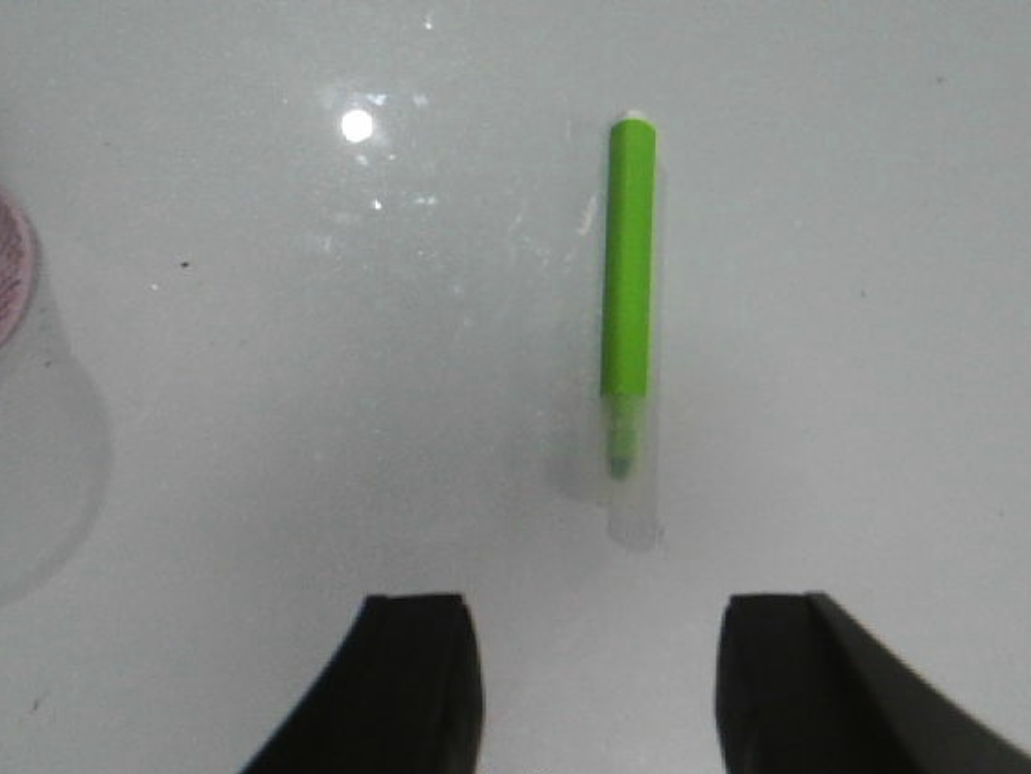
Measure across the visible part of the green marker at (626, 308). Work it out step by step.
True span ~ 12.3 cm
Opposite edges: (622, 478), (632, 113)
Apparent span = sqrt((632 - 622)**2 + (478 - 113)**2) = 365 px
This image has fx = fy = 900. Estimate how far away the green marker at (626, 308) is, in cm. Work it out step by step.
Depth = focal length * true span / apparent span = 900 * 12.3 / 365 = 30.3 cm
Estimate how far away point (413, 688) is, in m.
0.09
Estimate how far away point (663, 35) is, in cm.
32.8
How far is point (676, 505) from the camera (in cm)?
29.5
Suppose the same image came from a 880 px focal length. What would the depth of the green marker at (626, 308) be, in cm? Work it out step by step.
Depth = focal length * true span / apparent span = 880 * 12.3 / 365 = 29.7 cm
